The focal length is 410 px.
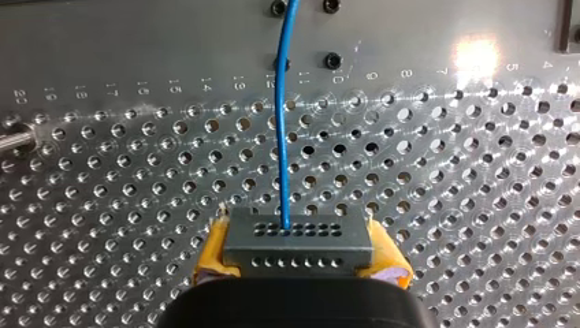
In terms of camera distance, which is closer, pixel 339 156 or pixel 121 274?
pixel 339 156

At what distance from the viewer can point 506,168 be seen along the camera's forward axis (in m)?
0.258

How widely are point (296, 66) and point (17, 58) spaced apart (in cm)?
17.2

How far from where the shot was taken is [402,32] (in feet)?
0.778

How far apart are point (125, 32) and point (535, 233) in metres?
0.286

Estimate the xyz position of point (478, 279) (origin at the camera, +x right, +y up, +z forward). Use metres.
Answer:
(0.127, -0.071, 0.281)

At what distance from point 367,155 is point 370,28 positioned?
0.075 metres

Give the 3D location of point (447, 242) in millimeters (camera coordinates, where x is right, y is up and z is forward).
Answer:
(104, -45, 274)

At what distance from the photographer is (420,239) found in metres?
0.274

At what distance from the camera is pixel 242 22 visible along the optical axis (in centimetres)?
24.0

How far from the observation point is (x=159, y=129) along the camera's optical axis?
26.2 centimetres

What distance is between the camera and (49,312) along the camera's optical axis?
30.8 cm

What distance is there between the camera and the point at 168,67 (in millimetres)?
251

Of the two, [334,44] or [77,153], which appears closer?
[334,44]

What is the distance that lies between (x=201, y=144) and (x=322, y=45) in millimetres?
97

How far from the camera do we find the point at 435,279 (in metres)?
0.283

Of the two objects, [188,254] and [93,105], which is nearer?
[93,105]

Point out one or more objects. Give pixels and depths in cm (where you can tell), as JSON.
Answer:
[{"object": "cable", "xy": [281, 103]}, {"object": "grey connector", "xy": [297, 239]}, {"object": "metal table", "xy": [480, 205], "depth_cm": 26.5}]
